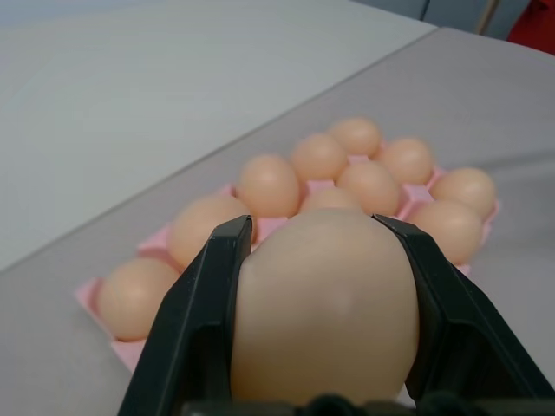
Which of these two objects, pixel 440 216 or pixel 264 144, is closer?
pixel 440 216

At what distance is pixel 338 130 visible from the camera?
0.25 metres

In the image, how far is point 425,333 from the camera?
0.07 metres

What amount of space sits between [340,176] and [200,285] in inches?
6.25

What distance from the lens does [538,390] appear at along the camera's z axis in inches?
2.15

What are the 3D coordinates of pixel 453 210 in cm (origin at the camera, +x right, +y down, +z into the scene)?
(9.9, 0.0, 19.0)

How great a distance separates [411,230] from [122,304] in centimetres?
11.6

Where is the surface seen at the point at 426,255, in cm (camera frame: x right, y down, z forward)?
(3.2, 1.0, 7.4)

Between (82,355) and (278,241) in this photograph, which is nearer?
(278,241)

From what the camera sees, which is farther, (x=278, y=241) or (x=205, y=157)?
(x=205, y=157)

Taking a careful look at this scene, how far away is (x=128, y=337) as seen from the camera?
0.14 meters

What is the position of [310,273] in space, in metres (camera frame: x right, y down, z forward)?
(0.006, 0.012, 0.066)

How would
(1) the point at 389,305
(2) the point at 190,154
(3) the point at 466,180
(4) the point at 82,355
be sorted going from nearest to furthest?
(1) the point at 389,305 < (4) the point at 82,355 < (3) the point at 466,180 < (2) the point at 190,154

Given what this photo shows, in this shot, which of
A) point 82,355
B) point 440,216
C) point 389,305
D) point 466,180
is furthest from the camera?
point 466,180

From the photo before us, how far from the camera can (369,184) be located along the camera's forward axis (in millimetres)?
199

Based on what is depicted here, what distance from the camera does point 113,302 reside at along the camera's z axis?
0.457 feet

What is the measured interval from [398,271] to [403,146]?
0.19 meters

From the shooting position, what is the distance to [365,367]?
0.209 feet

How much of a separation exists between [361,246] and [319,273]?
0.42 inches

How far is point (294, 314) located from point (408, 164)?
0.20 m

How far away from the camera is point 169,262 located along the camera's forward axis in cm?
16.5

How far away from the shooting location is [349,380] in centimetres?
6.3

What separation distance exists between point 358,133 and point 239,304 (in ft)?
0.68
